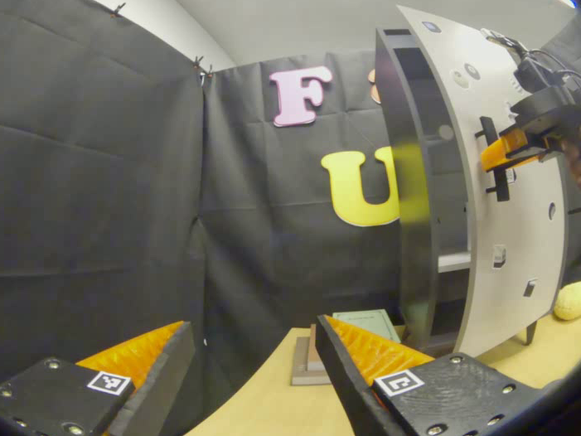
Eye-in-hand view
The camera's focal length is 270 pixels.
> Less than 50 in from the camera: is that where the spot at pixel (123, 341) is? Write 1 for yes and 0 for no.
1
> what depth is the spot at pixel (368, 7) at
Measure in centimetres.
about 159.7 cm
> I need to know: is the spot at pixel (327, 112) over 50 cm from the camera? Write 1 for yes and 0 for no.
1
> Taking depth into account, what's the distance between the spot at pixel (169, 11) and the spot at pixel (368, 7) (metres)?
about 1.778 m
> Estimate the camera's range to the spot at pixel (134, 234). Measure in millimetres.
about 751 mm
